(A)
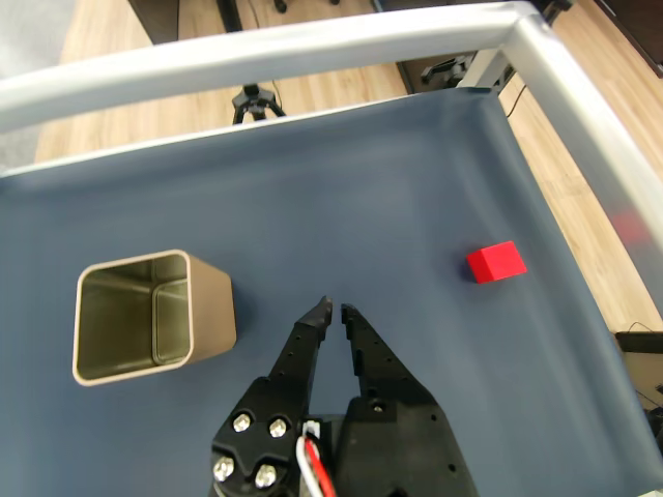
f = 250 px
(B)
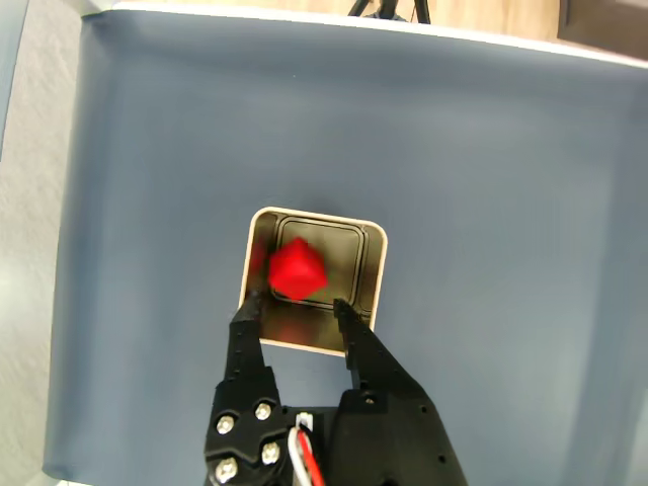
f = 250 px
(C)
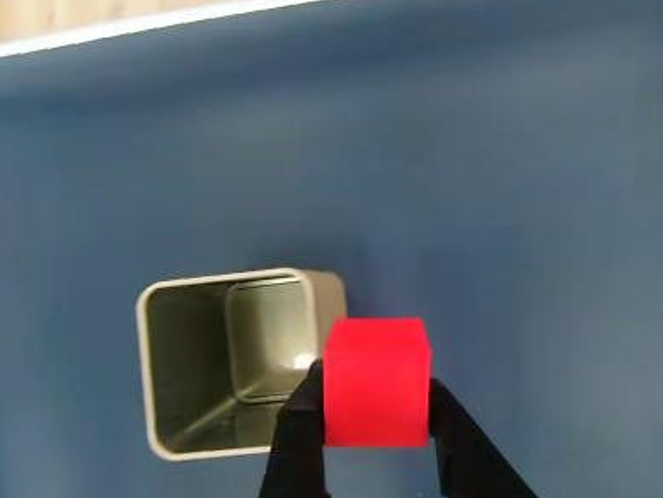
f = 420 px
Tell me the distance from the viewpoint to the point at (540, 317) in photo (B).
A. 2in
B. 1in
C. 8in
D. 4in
C. 8in
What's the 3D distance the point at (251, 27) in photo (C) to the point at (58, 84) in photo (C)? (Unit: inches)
4in
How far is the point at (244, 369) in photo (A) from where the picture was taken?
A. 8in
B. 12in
A. 8in
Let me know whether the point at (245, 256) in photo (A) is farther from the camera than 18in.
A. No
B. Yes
A. No
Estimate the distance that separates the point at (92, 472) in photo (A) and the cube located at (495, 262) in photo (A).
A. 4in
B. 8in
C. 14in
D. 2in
C. 14in
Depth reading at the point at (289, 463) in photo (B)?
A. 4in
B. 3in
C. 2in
B. 3in
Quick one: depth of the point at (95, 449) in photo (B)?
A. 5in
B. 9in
B. 9in
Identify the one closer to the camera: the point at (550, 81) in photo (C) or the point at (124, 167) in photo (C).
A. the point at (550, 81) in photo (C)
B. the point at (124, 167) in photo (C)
A. the point at (550, 81) in photo (C)
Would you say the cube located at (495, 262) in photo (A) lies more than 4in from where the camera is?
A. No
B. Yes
B. Yes
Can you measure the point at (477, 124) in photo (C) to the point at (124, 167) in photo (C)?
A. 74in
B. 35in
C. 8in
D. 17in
C. 8in
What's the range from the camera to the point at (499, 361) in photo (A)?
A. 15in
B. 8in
B. 8in
